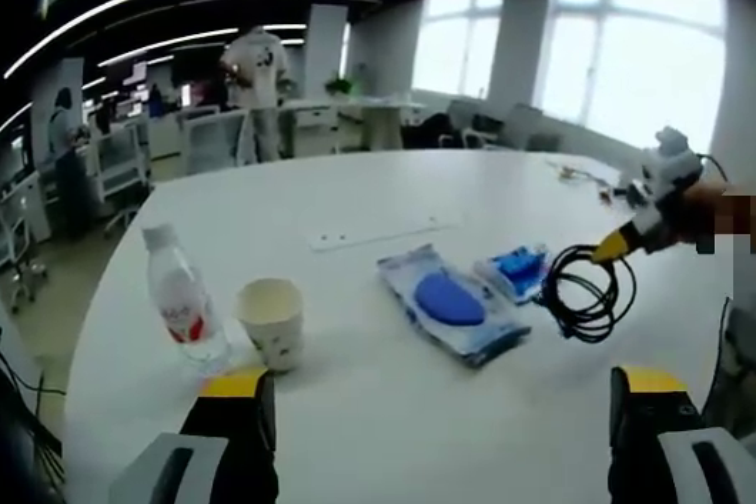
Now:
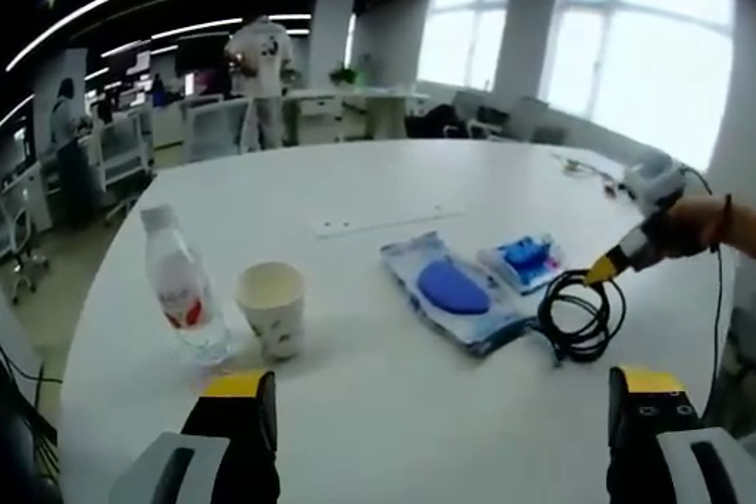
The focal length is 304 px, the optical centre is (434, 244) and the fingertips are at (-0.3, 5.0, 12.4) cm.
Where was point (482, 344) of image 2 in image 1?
[478, 355]
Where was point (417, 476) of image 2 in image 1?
[415, 483]
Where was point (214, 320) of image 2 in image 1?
[216, 335]
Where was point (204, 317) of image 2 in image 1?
[206, 332]
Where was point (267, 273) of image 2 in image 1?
[266, 289]
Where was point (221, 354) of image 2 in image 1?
[223, 367]
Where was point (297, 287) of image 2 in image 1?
[295, 302]
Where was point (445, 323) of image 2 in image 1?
[441, 334]
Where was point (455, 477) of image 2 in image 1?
[453, 484]
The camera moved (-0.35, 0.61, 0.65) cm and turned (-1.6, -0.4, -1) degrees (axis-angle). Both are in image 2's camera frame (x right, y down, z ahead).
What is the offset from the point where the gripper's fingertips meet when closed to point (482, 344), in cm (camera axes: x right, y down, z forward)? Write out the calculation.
Match in image 1: (478, 355)
Lens distortion: small
With the camera's turn undone = (478, 355) rotated by (1.6, 0.4, 1) degrees = (478, 346)
Parallax in x = 478 - 482 = -4 px, too small to triangulate
Depth by eye ≈ 30.2 cm
Right of the camera ≈ 5.1 cm
Down from the camera ≈ 10.4 cm
Offset = (right, down, depth) - fingertips = (5.1, 10.4, 30.2) - (-0.3, 5.0, 12.4) = (5.4, 5.4, 17.8) cm
If I closed now, would that point be between the fingertips? no
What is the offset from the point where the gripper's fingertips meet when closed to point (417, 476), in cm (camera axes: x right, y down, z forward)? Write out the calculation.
Match in image 1: (415, 483)
Lens distortion: too large to triangulate
Depth by eye ≈ 19.1 cm
Right of the camera ≈ -1.4 cm
Down from the camera ≈ 18.5 cm
Offset = (right, down, depth) - fingertips = (-1.4, 18.5, 19.1) - (-0.3, 5.0, 12.4) = (-1.1, 13.5, 6.7) cm
If I closed now, would that point be between the fingertips? no
